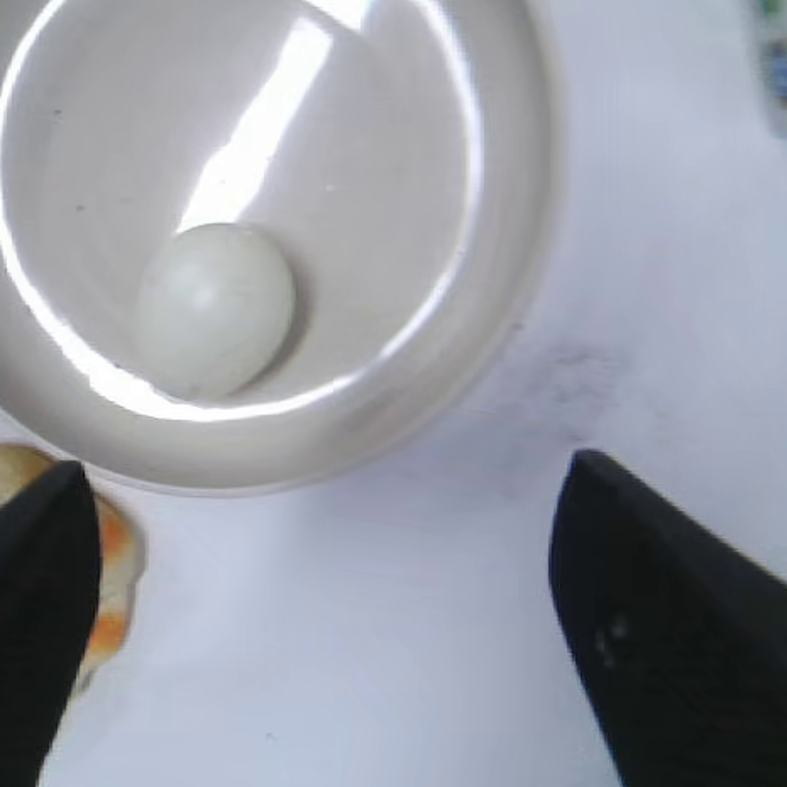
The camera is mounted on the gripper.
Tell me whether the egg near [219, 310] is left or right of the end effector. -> Left.
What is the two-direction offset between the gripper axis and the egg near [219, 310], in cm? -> Left: 3.1 cm, then down: 2.2 cm.
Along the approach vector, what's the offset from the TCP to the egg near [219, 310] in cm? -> 14.0 cm.
